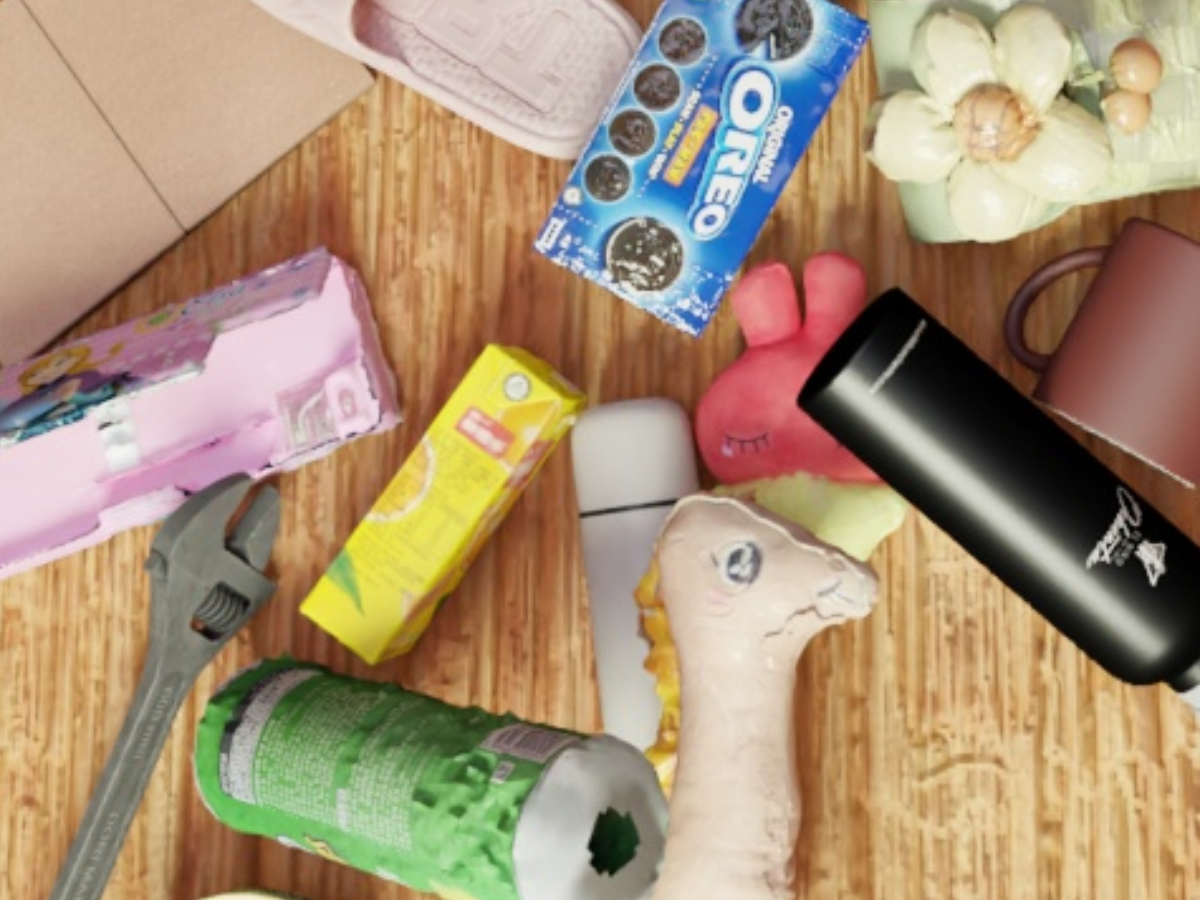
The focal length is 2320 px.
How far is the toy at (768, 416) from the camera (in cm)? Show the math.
Endpoints: (812, 255), (867, 558)
Actual span ~ 12.5 cm
Apparent span = sqrt((867 - 812)**2 + (558 - 255)**2) = 308 px
Distance from the camera = focal length * actual span / apparent span = 2320 * 12.5 / 308 = 94.2 cm
